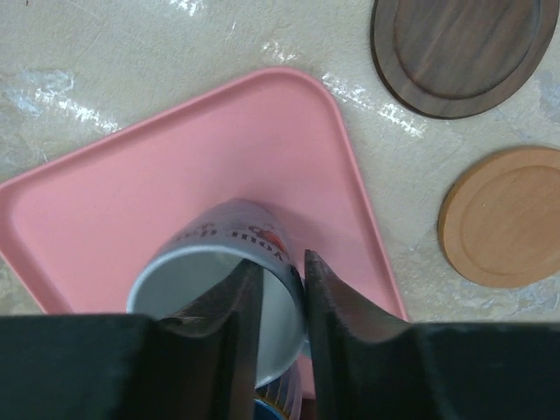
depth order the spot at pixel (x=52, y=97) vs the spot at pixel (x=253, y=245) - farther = spot at pixel (x=52, y=97)
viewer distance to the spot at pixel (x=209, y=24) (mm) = 175
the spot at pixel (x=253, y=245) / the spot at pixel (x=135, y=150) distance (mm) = 112
